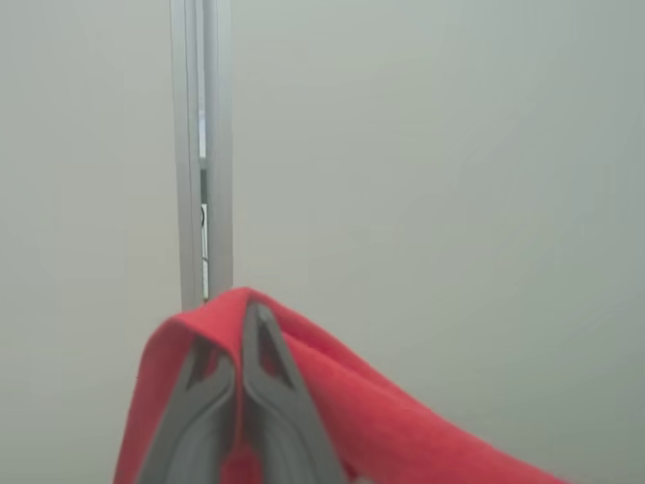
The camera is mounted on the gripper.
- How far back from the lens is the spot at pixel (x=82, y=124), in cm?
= 56.1
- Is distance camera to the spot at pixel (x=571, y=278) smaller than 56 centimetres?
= no
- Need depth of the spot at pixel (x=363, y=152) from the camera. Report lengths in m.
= 0.715
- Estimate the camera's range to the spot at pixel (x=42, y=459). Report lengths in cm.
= 57.6
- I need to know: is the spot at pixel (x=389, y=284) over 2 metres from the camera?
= no
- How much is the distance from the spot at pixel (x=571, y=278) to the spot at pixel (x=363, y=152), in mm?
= 443
